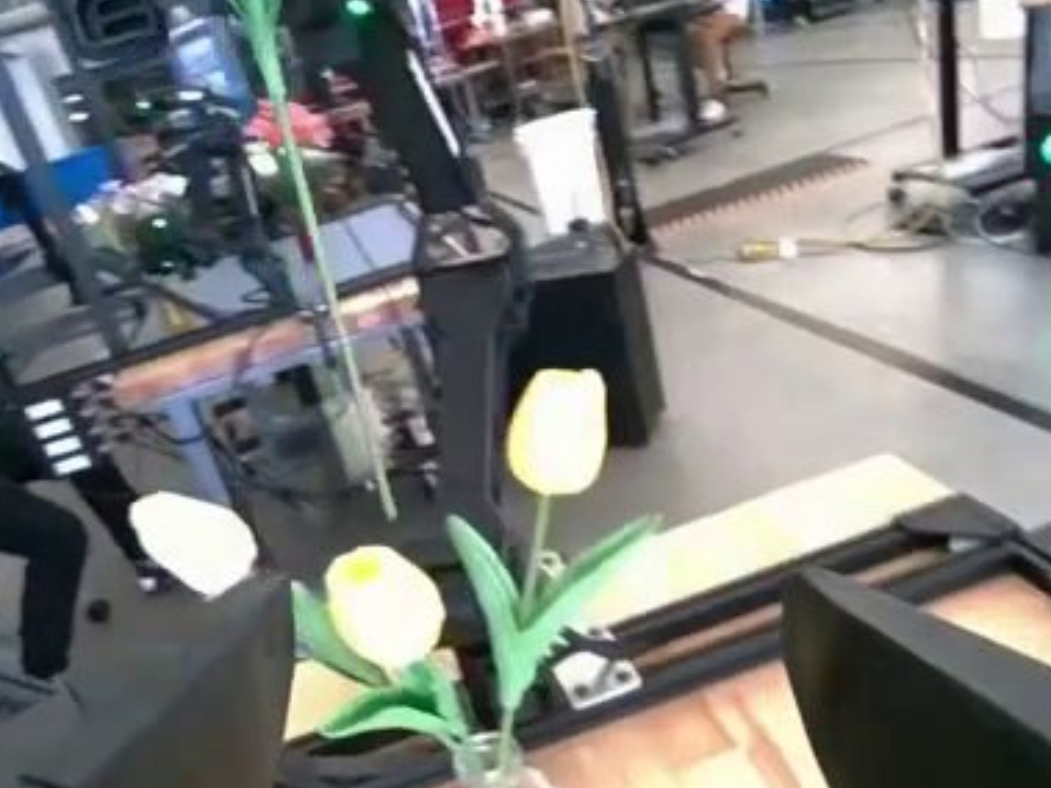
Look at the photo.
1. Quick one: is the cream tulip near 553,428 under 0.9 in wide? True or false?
False.
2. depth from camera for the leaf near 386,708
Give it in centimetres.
Around 34.1 cm.
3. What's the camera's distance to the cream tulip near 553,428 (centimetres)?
Around 33.5 cm.
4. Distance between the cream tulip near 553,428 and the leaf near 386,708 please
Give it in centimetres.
Around 12.3 cm.
